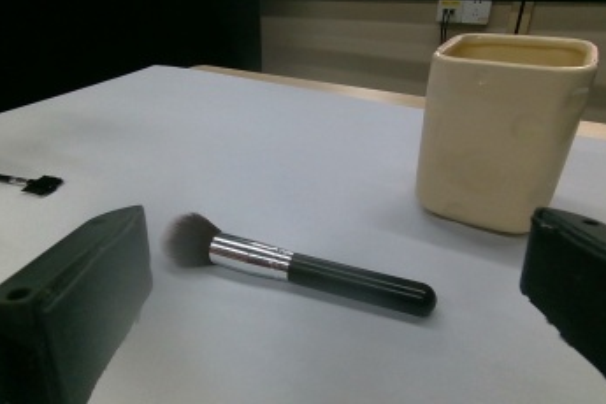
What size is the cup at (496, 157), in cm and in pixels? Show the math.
True size ≈ 13.0 cm
Edge pixels: (484, 227), (519, 35)
Size in pixels = √((519 − 484)² + (227 − 35)²) = 195 px
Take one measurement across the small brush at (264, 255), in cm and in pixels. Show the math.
True size ≈ 15.4 cm
Edge pixels: (168, 234), (432, 292)
Size in pixels = √((432 − 168)² + (292 − 234)²) = 270 px
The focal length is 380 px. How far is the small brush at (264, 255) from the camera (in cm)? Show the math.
Distance = focal length × true size / size in pixels = 380 × 15.4 / 270 = 21.7 cm
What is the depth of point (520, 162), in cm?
21.4
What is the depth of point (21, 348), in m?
0.055
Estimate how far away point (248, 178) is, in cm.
32.7
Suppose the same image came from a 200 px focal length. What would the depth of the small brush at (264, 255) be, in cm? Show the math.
Distance = focal length × true size / size in pixels = 200 × 15.4 / 270 = 11.4 cm
